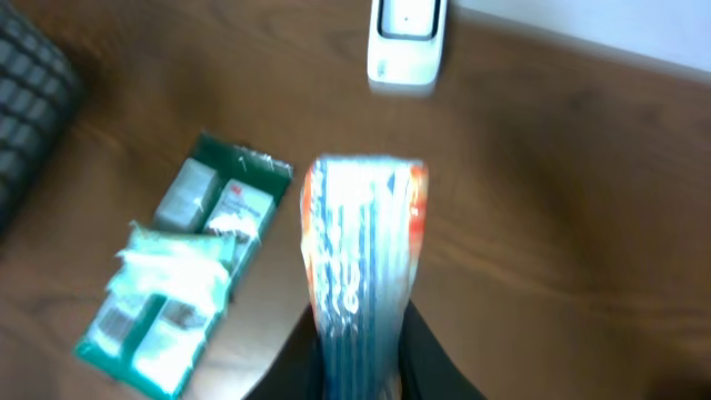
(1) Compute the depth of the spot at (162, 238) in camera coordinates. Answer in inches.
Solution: Approx. 16.0 in.
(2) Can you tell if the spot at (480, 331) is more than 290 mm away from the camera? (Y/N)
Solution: Y.
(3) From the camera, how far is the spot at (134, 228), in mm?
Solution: Approx. 447 mm.
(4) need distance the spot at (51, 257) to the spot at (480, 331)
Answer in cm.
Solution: Approx. 53.1 cm.
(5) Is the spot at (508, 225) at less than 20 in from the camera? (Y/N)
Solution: Y.
